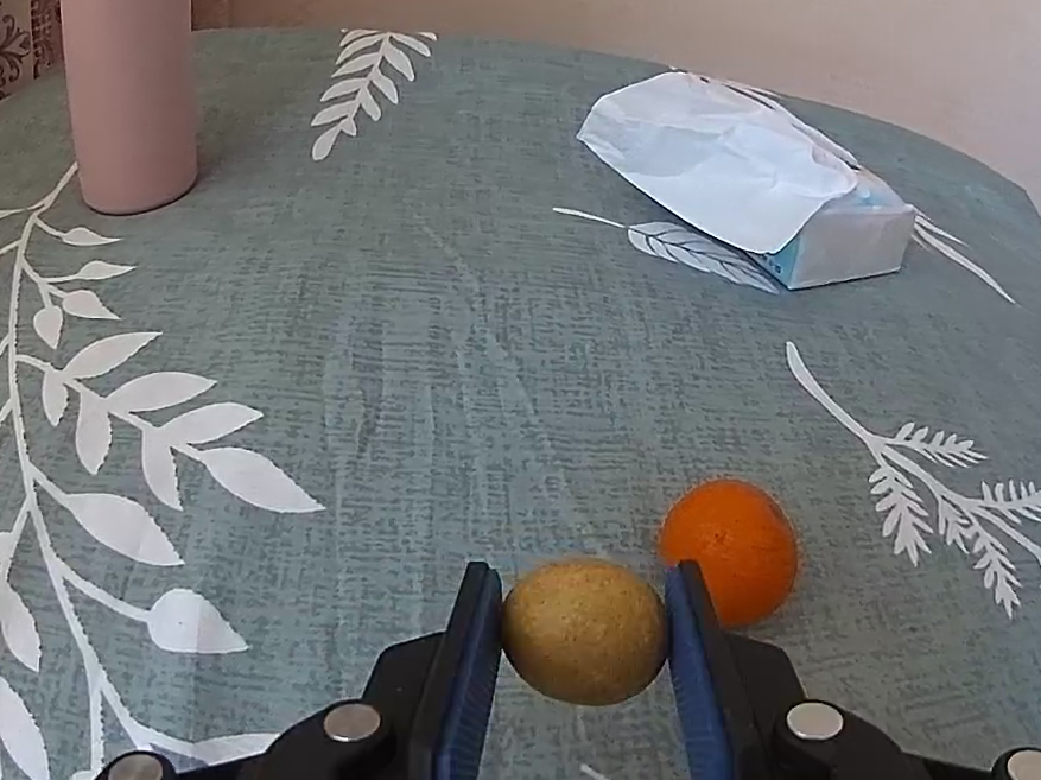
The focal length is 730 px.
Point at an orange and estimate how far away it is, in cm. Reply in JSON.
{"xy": [724, 526], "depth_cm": 17.6}
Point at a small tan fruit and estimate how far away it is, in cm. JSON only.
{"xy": [586, 633], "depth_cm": 11.0}
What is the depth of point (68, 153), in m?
0.32
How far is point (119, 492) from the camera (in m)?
0.18
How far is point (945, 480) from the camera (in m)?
0.25
